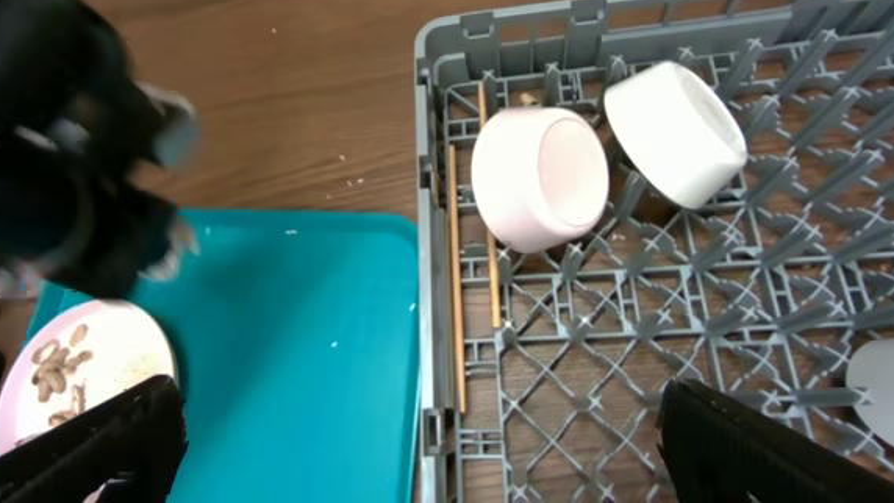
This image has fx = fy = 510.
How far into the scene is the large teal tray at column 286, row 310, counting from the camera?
48.5 centimetres
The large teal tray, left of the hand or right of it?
left
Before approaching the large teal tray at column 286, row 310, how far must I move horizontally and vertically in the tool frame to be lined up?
13.2 centimetres to the left, 20.9 centimetres down
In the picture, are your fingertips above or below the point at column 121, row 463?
above
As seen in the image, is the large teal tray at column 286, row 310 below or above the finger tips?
above
